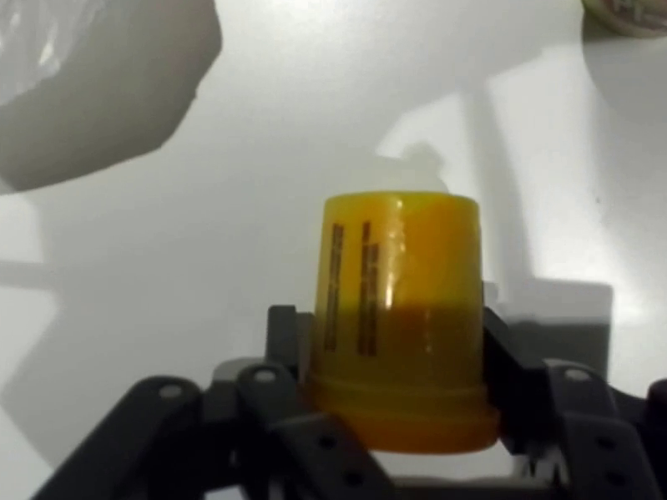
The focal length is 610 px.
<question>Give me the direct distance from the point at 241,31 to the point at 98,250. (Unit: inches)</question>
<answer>around 3.1 inches</answer>
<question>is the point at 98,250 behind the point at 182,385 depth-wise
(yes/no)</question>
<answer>yes</answer>
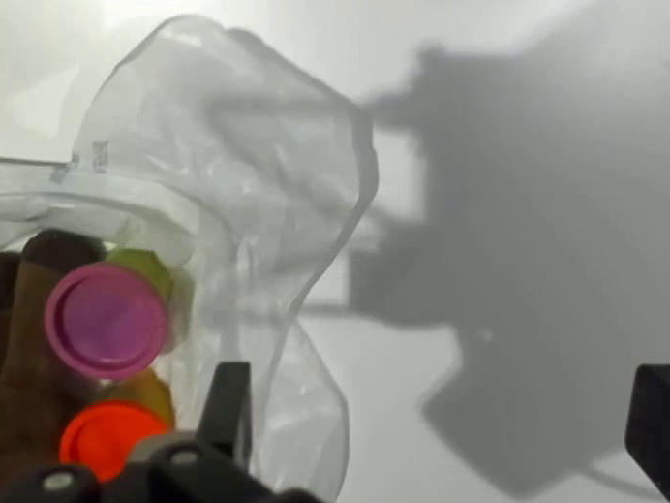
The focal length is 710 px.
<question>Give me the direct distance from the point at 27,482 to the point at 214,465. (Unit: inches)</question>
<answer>around 1.1 inches</answer>
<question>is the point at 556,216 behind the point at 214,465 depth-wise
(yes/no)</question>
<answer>yes</answer>
